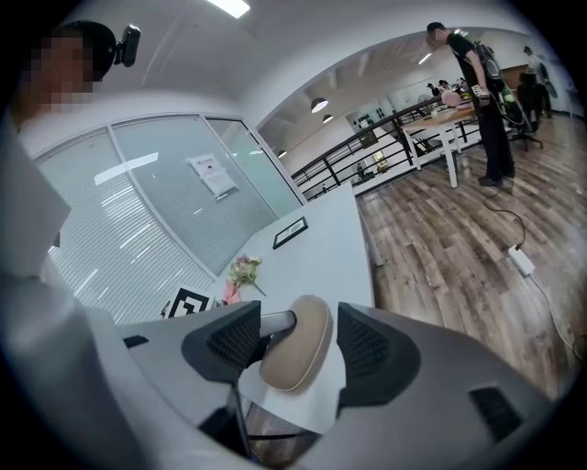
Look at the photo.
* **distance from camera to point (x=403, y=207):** 138.5 centimetres
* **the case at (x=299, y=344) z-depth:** 17.5 centimetres
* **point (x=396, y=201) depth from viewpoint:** 154.8 centimetres
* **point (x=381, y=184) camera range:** 212.2 centimetres
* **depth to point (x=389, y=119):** 155.6 centimetres
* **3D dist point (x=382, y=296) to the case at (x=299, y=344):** 95.5 centimetres
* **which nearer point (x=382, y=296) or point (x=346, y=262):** point (x=346, y=262)
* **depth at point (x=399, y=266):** 94.0 centimetres
